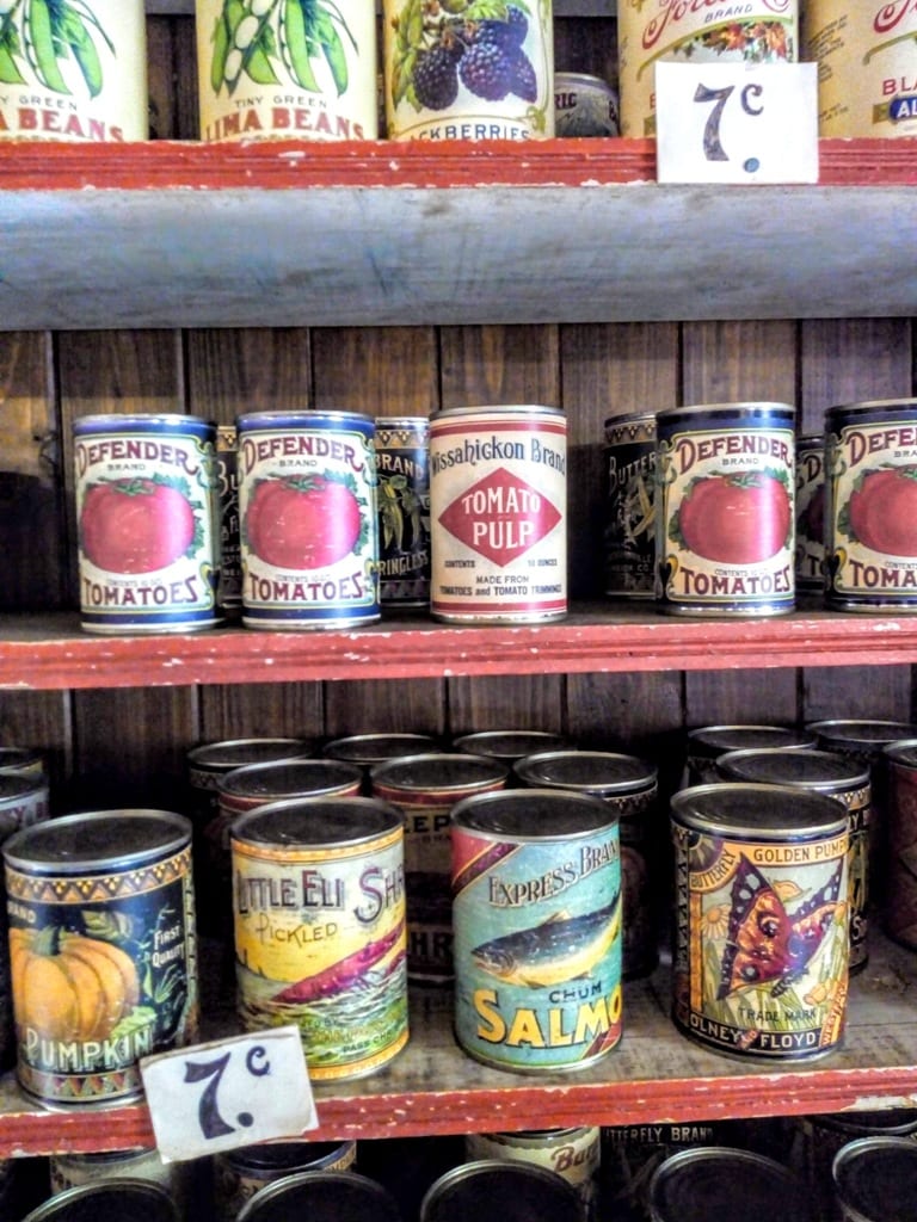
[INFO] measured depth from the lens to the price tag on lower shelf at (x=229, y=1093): 573 millimetres
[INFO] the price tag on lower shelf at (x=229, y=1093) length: 70 millimetres
